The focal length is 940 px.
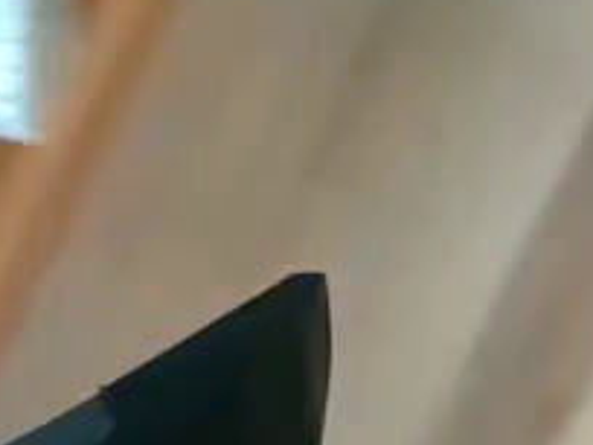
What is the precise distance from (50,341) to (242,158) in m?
0.09

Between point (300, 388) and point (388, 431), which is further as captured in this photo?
point (388, 431)

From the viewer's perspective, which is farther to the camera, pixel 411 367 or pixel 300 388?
pixel 411 367

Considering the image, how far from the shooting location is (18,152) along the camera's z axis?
0.31m

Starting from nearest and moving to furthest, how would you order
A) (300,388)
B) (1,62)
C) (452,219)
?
(300,388) < (1,62) < (452,219)

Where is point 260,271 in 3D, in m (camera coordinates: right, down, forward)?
(-0.010, 0.015, 0.303)

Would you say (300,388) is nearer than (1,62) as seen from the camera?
Yes

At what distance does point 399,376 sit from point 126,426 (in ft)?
0.78

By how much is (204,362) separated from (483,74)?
210 millimetres

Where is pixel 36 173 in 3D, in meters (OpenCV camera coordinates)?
(-0.077, -0.016, 0.308)

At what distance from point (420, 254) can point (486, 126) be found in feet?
0.15

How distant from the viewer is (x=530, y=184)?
281mm

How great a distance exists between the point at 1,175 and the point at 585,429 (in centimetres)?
19.8

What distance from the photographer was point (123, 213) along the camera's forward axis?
1.006 ft

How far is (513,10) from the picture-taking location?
0.886 ft

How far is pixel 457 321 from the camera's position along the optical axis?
0.29 metres

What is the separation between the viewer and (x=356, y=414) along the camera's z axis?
0.31 m

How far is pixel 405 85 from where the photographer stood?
281 millimetres

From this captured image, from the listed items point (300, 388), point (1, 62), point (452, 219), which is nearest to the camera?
point (300, 388)

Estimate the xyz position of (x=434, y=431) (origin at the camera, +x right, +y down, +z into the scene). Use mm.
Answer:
(45, 67, 304)

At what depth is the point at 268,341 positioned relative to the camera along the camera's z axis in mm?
88

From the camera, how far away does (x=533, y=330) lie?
0.954ft

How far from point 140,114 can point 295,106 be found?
0.05 metres
